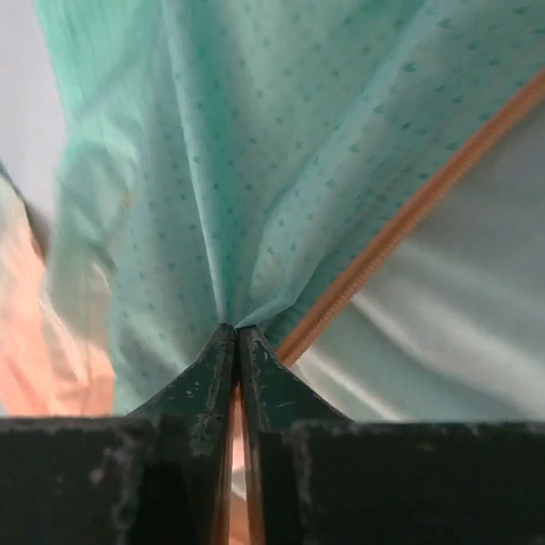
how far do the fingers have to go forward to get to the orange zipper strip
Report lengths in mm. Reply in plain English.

The forward offset of the orange zipper strip from the gripper's fingertips along the tool axis is 12 mm.

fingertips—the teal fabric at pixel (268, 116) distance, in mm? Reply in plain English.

The straight-line distance between the gripper tips and the teal fabric at pixel (268, 116) is 72 mm.

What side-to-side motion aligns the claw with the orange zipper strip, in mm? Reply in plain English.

Measured left/right from the fingertips, the orange zipper strip sits 35 mm to the right.

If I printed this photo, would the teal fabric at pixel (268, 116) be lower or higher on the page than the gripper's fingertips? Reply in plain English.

The teal fabric at pixel (268, 116) is higher in the photo.

